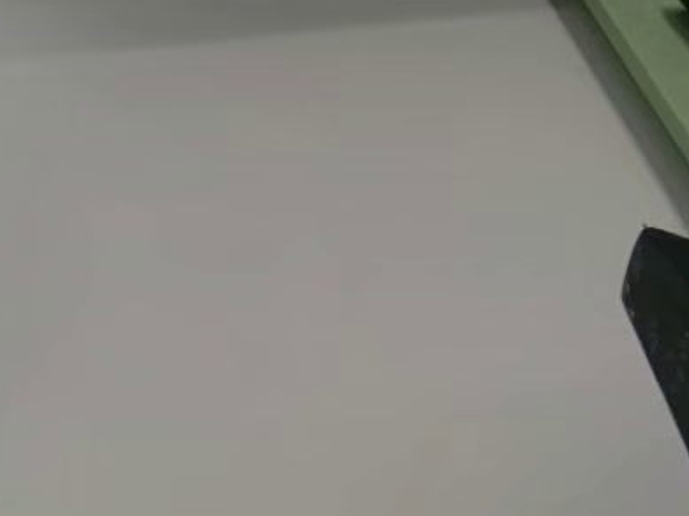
Question: How far is point [117, 118] from me, looking through this camera?
Answer: about 41.2 centimetres

Question: When you look at this picture and think about how far things are from the camera, which would you say is nearer, point [196, 323] or point [307, 513]?
Answer: point [307, 513]

Question: Tell me the distance from the viewpoint to point [242, 226].
Answer: about 37.5 centimetres

Question: camera to point [178, 43] longer than camera to point [62, 303]? True or false?
Answer: true

Question: what depth is point [208, 85] at
Answer: about 42.9 centimetres

